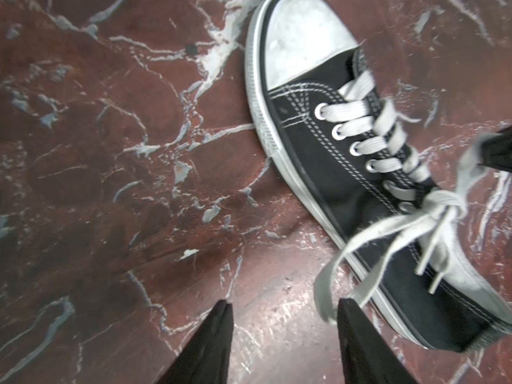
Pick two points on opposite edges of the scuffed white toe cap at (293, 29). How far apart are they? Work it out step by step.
Actual size: about 4.4 cm
Edge pixels: (279, 0), (313, 68)
Apparent size = sqrt((313 - 279)^2 + (68 - 0)^2) = 76 px
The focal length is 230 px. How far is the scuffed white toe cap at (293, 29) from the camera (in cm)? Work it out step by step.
Distance from the camera = focal length * actual size / apparent size = 230 * 4.4 / 76 = 13.3 cm
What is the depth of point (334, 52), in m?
0.142
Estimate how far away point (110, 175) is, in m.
0.137
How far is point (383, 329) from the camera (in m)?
0.182
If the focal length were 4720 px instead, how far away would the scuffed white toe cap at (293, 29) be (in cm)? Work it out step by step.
Distance from the camera = focal length * actual size / apparent size = 4720 * 4.4 / 76 = 273.3 cm
